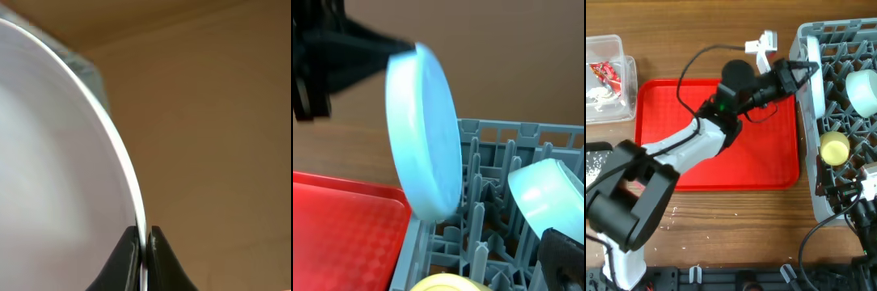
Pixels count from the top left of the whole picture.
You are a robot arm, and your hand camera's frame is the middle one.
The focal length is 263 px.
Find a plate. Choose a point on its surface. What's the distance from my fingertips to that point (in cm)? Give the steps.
Where the fingertips would meet: pixel (414, 241), depth ≈ 9.5 cm
Plate: pixel (421, 130), depth ≈ 17.8 cm
Ahead = object depth - fingertip depth = 17.8 - 9.5 = 8.3 cm
Right of the fingertips ≈ 0.5 cm
Down from the fingertips ≈ -4.4 cm
Distance = sqrt(ahead^2 + right^2 + down^2) = sqrt(8.3^2 + 0.5^2 + (-4.4)^2) = 9.4 cm
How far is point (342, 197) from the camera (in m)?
0.416
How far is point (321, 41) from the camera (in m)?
0.180
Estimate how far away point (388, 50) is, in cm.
20.2
